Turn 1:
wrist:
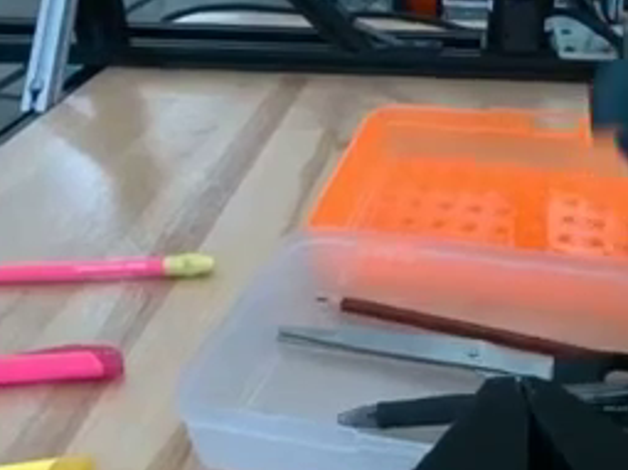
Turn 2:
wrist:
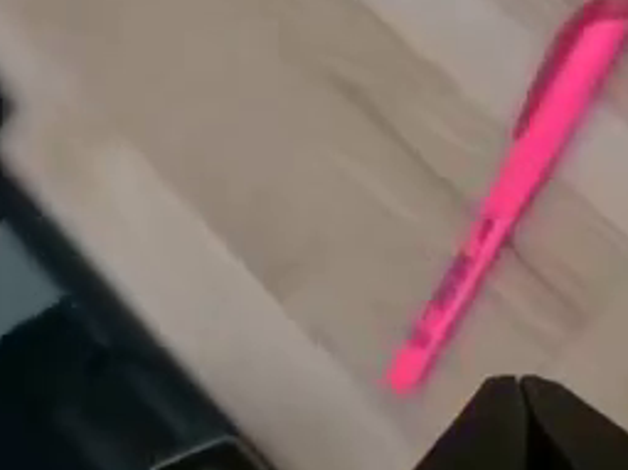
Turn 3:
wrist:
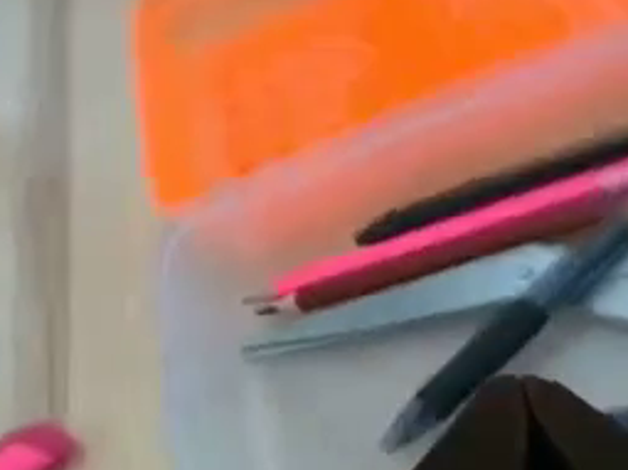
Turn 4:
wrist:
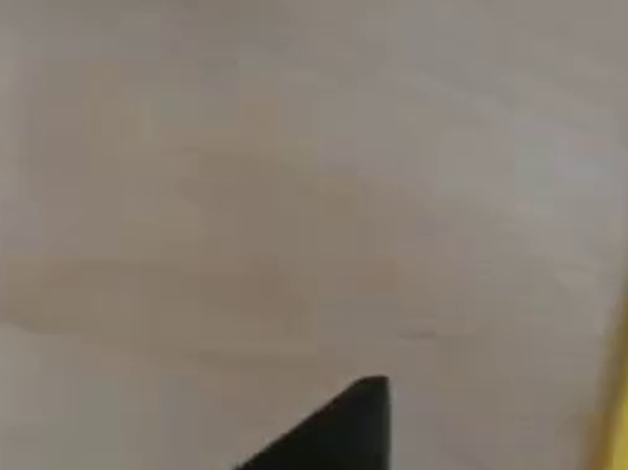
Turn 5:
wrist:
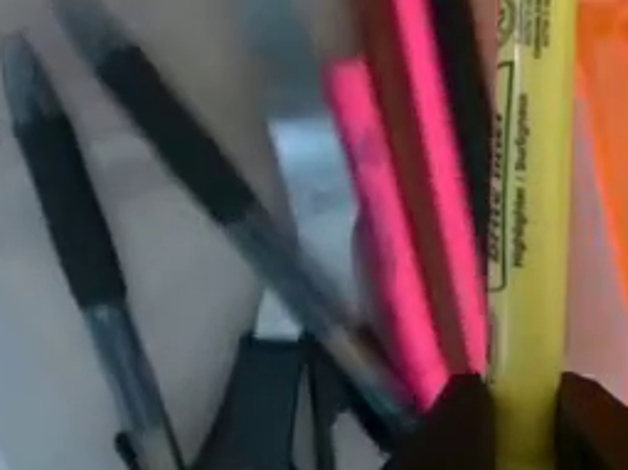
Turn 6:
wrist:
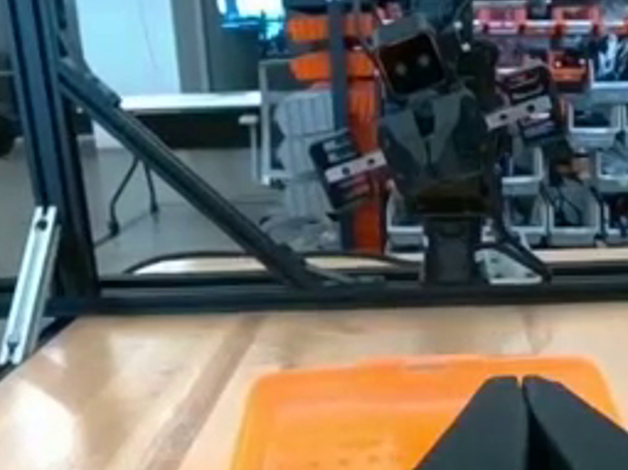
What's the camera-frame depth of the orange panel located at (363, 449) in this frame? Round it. Roughly 48 cm from the viewpoint.
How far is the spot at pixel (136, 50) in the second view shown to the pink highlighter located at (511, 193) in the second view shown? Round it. Roughly 14 cm.
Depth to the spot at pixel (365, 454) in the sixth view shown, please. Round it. About 48 cm.
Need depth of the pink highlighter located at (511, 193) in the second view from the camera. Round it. Roughly 22 cm.
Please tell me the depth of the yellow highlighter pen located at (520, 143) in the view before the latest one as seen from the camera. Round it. Around 9 cm.
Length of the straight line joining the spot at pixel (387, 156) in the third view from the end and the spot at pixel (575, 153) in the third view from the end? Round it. That's roughly 4 cm.
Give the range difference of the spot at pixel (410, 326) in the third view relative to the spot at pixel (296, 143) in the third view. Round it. My estimate is -6 cm.
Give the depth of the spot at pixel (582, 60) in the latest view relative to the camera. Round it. 213 cm.
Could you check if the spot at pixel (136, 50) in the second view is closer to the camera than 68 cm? Yes
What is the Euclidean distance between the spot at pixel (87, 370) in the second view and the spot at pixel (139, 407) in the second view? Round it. Close to 3 cm.
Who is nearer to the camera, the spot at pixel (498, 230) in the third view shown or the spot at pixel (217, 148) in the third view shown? The spot at pixel (498, 230) in the third view shown sits closer.
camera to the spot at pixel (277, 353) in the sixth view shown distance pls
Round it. The spot at pixel (277, 353) in the sixth view shown sits about 65 cm away.
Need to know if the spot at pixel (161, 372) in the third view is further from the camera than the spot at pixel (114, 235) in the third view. No
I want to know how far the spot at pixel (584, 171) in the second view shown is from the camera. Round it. I'd say 22 cm.
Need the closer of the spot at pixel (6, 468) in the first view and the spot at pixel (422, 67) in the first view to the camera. The spot at pixel (6, 468) in the first view sits closer.
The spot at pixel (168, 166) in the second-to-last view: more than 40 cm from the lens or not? No
